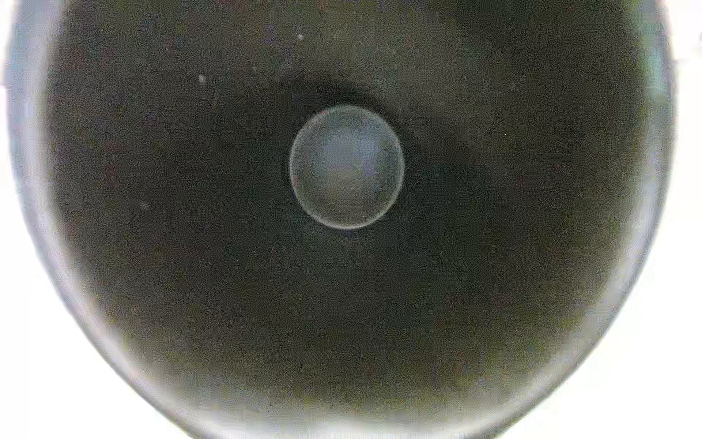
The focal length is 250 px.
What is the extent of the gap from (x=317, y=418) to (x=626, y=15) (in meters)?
0.087

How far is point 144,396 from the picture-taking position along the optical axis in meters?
0.040

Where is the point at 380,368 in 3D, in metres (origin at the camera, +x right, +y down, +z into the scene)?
(0.007, 0.033, 0.058)

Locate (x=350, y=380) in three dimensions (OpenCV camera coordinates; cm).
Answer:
(0.0, 3.6, 5.8)

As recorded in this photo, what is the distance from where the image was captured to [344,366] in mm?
60

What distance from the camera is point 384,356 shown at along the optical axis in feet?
0.200

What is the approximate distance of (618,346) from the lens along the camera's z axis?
0.634ft

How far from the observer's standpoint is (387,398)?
0.174ft

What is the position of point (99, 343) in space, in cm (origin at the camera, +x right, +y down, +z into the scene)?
(-4.1, 1.9, 4.0)

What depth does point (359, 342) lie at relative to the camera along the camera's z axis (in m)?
0.067

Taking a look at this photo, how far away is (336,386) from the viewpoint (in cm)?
5.6

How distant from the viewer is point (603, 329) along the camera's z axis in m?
0.042

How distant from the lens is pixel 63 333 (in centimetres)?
17.0
